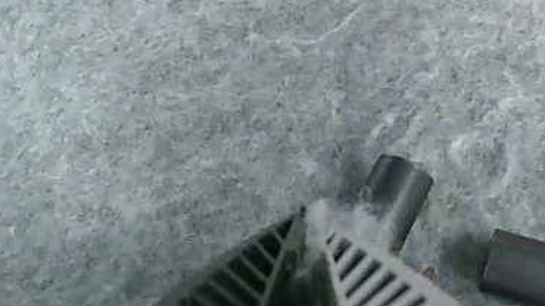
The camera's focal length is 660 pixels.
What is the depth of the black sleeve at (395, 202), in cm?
18.7
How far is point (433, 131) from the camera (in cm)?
20.7
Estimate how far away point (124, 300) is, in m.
0.196
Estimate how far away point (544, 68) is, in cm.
21.2
